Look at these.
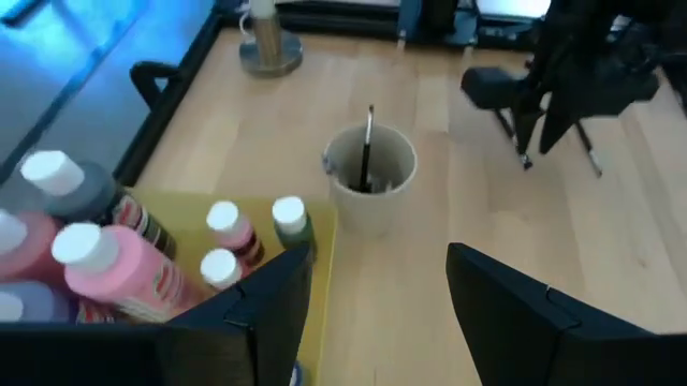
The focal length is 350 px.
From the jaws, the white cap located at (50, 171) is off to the left as seen in the photo.
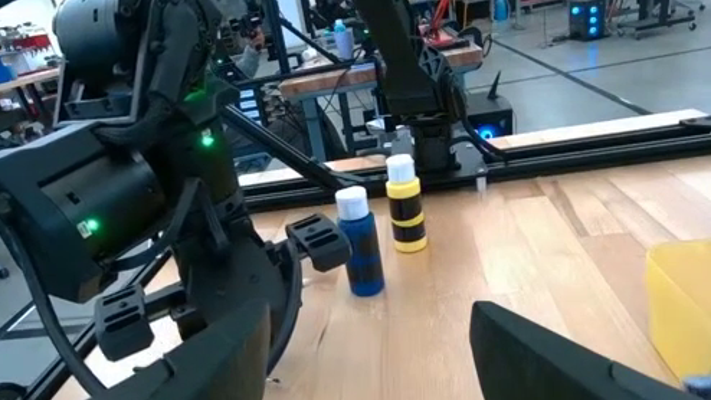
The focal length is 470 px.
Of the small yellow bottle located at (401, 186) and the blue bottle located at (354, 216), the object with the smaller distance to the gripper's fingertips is the blue bottle.
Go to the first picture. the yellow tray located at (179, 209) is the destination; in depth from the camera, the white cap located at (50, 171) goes farther
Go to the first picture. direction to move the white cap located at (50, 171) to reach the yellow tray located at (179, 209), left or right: right
